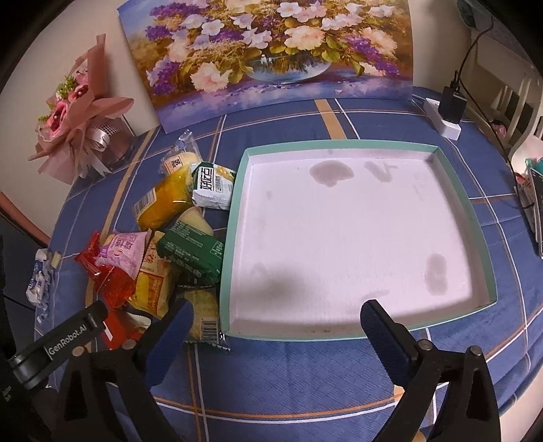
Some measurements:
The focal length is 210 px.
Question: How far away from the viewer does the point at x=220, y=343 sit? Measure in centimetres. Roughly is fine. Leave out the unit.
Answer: 17

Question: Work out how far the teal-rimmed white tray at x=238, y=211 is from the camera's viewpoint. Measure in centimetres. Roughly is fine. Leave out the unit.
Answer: 22

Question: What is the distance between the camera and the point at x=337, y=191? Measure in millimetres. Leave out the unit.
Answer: 236

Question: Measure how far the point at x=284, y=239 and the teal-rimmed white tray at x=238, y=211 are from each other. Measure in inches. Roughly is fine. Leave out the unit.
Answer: 2

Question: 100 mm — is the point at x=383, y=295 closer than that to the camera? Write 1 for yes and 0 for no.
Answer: 0

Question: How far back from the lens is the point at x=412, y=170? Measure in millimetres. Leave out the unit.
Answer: 232

